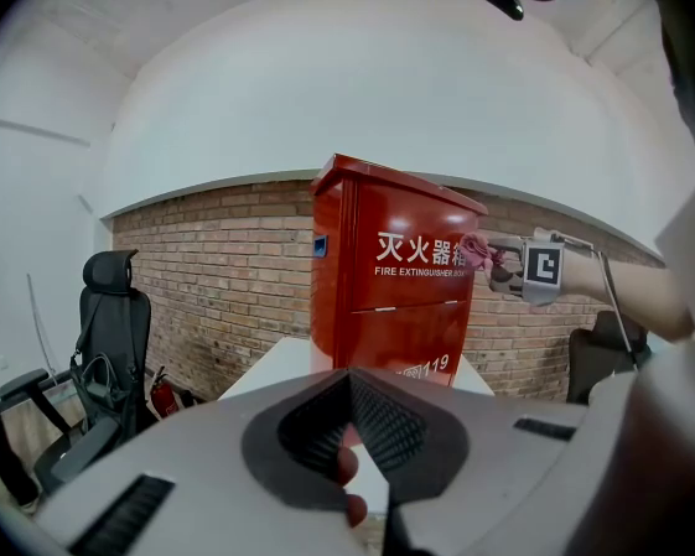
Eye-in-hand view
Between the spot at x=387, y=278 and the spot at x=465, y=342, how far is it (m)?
Around 0.704m.
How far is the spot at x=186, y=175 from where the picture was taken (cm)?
Around 65.0cm.
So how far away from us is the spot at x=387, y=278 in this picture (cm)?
Around 28.7cm.
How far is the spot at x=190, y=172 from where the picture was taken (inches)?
Around 25.4in.
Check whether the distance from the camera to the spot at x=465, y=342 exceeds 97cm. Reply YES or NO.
NO.
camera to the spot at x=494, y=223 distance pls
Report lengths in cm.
Around 65.7cm.
